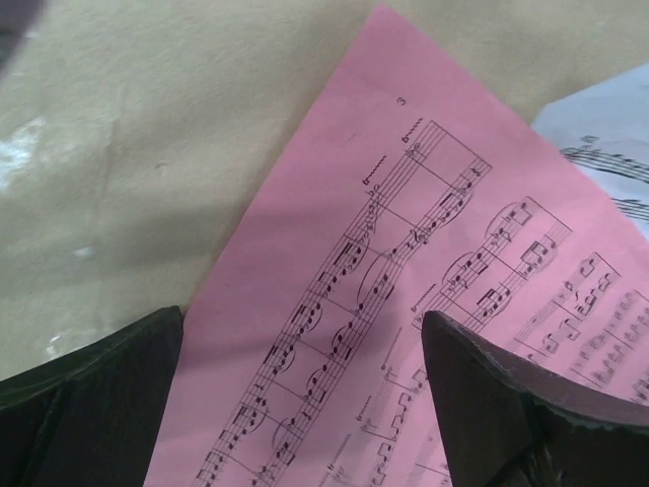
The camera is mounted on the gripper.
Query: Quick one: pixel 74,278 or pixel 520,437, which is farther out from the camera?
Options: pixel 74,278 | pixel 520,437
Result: pixel 74,278
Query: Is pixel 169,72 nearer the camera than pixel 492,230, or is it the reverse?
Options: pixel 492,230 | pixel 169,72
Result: pixel 169,72
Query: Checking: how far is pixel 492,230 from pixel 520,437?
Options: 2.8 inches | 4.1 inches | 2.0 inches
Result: 4.1 inches
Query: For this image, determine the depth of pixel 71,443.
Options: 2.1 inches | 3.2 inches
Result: 3.2 inches
